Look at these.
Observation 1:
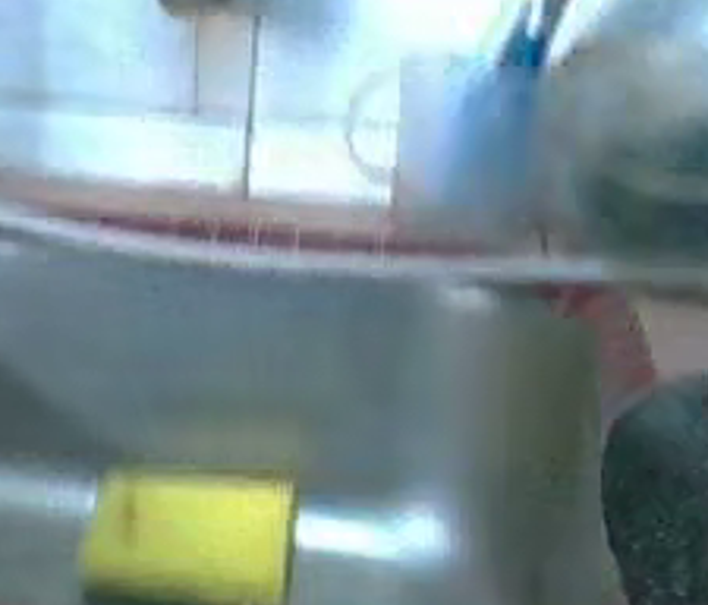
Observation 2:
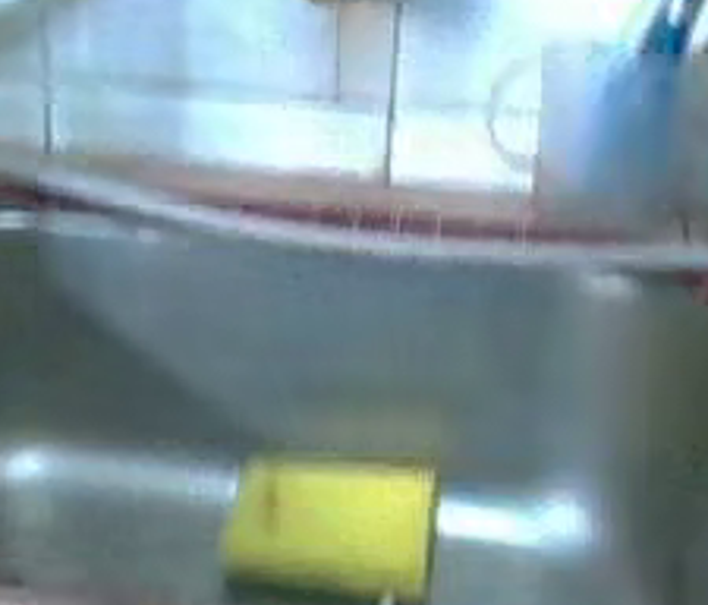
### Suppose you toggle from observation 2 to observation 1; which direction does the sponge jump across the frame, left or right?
left

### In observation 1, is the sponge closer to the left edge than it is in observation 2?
yes

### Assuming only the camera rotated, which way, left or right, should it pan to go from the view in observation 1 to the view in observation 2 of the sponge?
left

